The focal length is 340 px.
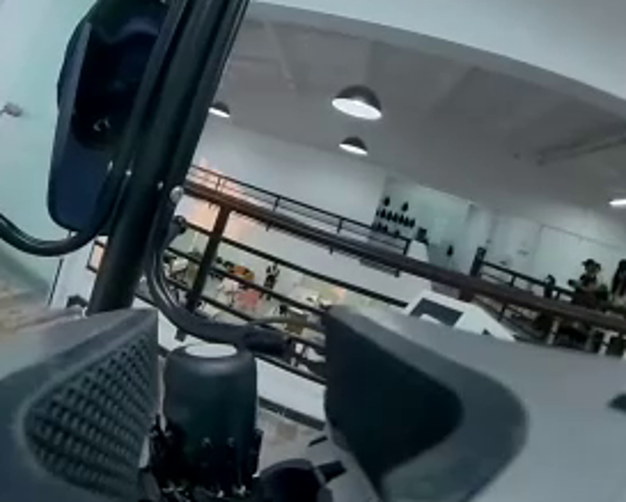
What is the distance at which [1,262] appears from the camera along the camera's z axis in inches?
68.60

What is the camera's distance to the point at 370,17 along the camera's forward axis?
157.7 cm

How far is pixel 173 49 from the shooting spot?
0.193 metres

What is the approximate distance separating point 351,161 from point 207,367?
171.02 inches

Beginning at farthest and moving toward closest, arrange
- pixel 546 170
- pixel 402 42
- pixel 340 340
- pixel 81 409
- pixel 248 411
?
pixel 546 170 → pixel 402 42 → pixel 248 411 → pixel 340 340 → pixel 81 409

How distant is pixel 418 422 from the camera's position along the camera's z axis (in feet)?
0.285

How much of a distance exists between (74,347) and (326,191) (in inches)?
171.09

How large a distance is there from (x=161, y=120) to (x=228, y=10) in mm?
93

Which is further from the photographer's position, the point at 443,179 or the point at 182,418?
the point at 443,179

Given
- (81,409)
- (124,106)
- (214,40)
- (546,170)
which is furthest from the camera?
(546,170)

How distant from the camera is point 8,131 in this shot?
5.333 ft

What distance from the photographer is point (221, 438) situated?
140mm

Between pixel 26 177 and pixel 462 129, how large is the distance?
4434 millimetres

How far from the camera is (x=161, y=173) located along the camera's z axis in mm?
211

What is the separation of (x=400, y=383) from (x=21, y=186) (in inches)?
95.59

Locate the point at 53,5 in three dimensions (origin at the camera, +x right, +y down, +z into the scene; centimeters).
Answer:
(-172.4, -155.3, 146.9)

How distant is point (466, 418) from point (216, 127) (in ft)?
15.477

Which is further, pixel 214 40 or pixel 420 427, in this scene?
pixel 214 40

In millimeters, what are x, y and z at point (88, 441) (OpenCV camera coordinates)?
(-52, 52, 76)

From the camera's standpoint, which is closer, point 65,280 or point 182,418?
point 182,418

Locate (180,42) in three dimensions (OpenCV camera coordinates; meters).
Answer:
(-0.089, -0.139, 0.191)

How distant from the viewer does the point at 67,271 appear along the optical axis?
1.742m

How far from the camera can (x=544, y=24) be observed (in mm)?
1509
